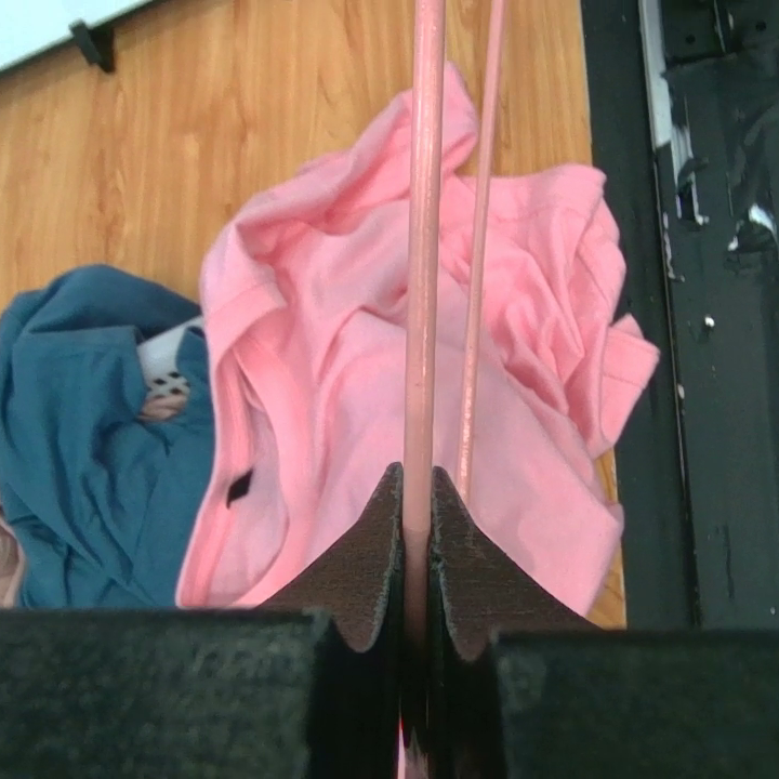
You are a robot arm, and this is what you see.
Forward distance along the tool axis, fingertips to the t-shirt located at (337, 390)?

13.7 cm

